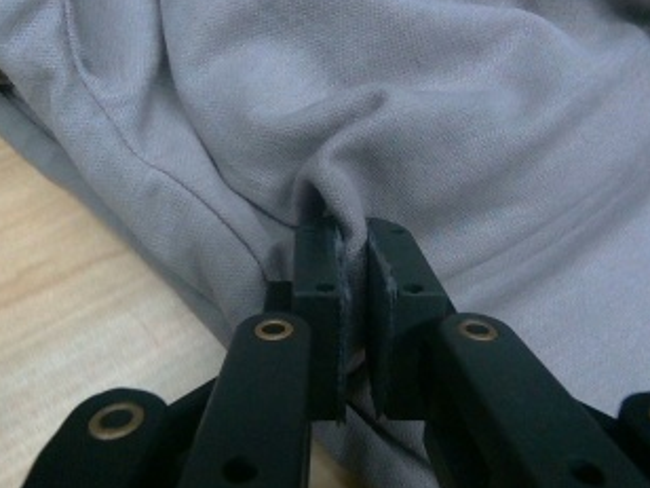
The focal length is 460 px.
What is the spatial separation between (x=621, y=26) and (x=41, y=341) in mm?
190

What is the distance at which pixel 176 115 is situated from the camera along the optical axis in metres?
0.120

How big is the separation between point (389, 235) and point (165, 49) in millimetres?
86

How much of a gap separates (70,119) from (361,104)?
71mm

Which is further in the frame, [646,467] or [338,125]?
[338,125]

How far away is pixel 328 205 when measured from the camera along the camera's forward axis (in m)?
0.099

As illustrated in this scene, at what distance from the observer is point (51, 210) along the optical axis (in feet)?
0.411

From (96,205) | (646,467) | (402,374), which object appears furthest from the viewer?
(96,205)

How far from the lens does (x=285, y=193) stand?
0.107 meters

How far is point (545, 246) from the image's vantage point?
106 millimetres

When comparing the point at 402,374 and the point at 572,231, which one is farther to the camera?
the point at 572,231

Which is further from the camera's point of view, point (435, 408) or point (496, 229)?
point (496, 229)

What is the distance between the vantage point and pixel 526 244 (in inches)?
4.14

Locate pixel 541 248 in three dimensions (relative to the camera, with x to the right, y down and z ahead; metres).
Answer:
(0.049, 0.001, 0.105)

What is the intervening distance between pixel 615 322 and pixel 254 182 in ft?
0.278

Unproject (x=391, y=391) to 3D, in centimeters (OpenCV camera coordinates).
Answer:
(1.1, 2.5, 7.9)

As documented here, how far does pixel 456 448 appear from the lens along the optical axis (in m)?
0.067

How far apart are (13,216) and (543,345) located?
138 millimetres

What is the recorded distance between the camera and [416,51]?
12.4 cm

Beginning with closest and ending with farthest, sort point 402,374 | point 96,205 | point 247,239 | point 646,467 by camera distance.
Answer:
point 646,467 < point 402,374 < point 247,239 < point 96,205

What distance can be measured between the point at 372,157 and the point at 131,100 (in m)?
0.065

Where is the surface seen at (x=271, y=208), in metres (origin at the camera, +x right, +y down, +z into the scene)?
(-0.013, -0.008, 0.108)

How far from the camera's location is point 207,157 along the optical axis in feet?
0.378
